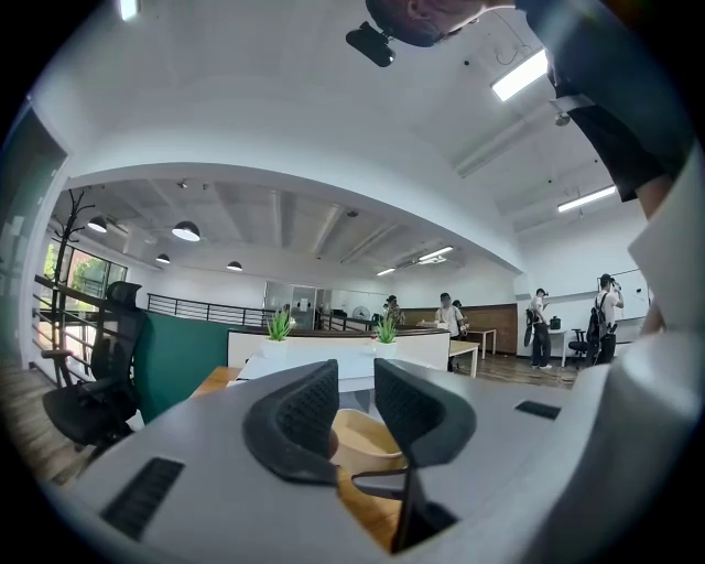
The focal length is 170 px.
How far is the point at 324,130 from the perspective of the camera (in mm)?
1363

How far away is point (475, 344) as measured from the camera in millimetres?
2018

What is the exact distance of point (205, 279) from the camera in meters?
4.877

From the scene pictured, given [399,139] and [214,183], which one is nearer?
[399,139]

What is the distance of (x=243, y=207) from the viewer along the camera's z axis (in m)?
3.639

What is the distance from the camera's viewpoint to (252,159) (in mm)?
1039

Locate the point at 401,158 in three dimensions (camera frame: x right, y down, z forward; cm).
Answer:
(57.5, -149.4, 171.2)

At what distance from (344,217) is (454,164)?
2734mm

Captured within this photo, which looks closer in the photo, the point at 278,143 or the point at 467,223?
the point at 278,143

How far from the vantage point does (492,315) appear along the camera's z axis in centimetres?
400.6

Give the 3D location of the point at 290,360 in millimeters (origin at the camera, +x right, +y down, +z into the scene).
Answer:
(-153, 192, 364)

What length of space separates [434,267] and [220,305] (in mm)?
7736

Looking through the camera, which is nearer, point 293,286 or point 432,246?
point 432,246

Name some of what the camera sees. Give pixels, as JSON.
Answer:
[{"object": "container", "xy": [362, 435]}]

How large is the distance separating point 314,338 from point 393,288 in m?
5.671

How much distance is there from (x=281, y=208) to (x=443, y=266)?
5.270 m

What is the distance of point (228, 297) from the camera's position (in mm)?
5169

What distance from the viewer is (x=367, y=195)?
4.547 ft
